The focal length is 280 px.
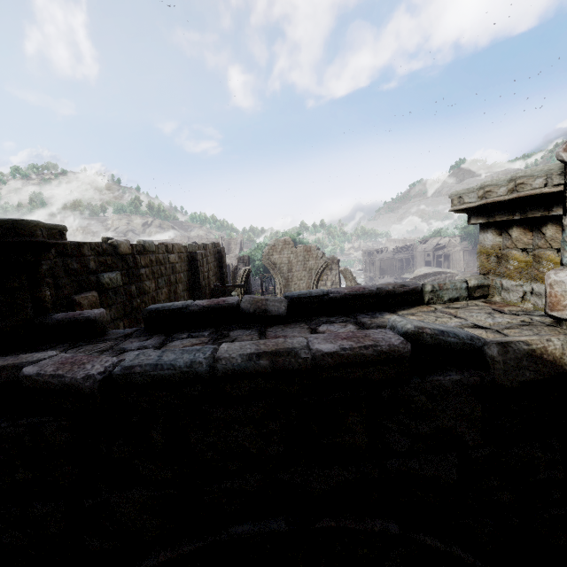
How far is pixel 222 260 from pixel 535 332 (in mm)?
17896

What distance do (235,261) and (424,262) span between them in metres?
52.2

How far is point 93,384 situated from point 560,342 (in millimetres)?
2695

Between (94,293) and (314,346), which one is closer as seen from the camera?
(314,346)

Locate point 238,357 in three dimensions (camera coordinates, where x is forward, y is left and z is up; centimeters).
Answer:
(160, 25, -42)

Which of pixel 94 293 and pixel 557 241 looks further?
pixel 94 293

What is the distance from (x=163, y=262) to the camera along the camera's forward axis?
406 inches

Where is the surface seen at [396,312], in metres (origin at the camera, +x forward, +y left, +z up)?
(3.24, -1.29, -0.33)

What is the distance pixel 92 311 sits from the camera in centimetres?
340

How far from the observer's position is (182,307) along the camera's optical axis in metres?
3.33

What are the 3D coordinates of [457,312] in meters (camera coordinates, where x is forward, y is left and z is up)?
(3.04, -1.86, -0.31)

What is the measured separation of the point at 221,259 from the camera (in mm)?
18953

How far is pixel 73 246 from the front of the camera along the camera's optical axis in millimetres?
6086

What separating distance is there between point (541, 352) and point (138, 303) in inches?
352

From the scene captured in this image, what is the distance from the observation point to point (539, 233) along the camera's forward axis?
111 inches

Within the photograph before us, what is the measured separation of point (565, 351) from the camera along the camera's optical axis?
5.57 feet

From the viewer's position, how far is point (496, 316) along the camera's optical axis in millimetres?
2773

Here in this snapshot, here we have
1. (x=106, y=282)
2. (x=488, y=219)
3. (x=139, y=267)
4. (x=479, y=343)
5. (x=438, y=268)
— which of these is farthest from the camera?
(x=438, y=268)

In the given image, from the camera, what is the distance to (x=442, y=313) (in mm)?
3051

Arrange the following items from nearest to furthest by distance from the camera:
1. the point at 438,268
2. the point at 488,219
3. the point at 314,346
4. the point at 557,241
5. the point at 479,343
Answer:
the point at 314,346 < the point at 479,343 < the point at 557,241 < the point at 488,219 < the point at 438,268

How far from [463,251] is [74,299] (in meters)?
73.4

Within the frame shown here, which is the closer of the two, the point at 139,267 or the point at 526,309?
the point at 526,309

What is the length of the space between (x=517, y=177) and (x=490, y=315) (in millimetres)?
1314
